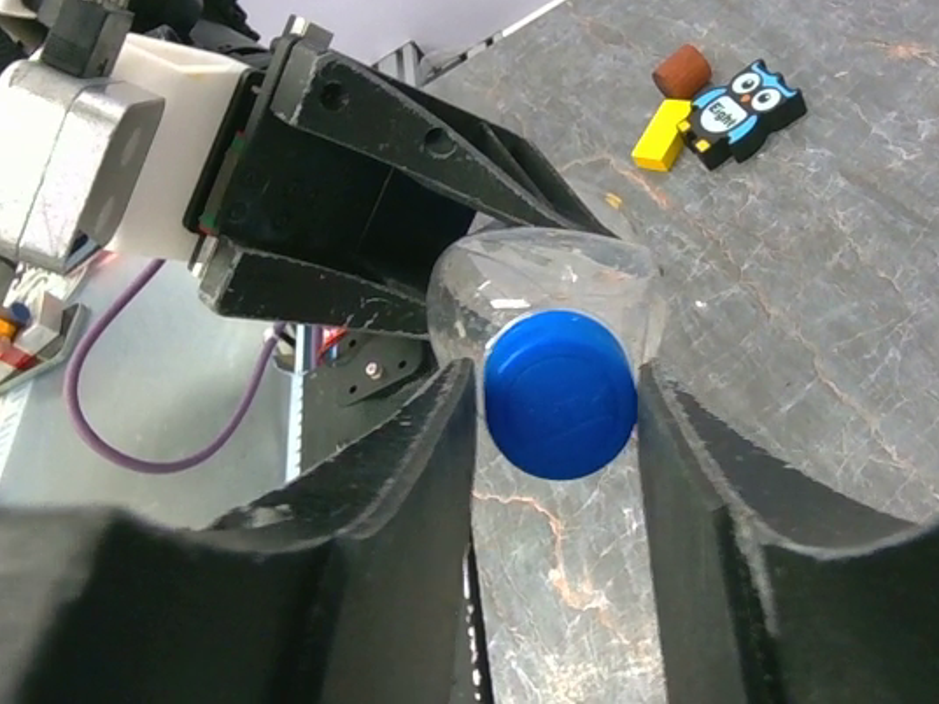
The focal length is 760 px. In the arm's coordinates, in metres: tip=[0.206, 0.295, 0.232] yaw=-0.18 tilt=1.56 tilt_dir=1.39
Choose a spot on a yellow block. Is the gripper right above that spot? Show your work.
Yellow block: at (661, 135)
Spot straight below the gripper: (801, 630)
Gap right in the picture ≈ -0.028 m
Gap up in the picture ≈ 0.301 m
Picture right, in the arm's axes = (cos(yaw), sin(yaw)) = (cos(-0.18), sin(-0.18)) = (0.984, -0.179)
Picture up, in the arm's axes = (-sin(yaw), cos(yaw)) = (0.179, 0.984)
Move = gap right × picture right + gap up × picture up = -0.028 × (0.984, -0.179) + 0.301 × (0.179, 0.984) = (0.026, 0.301) m
New position = tip + move = (0.206, 0.295) + (0.026, 0.301) = (0.232, 0.596) m
Length of the move = √(0.026² + 0.301²) = 0.302 m
Lined up (within 0.02 m)? 0.302 ≥ 0.02, so no
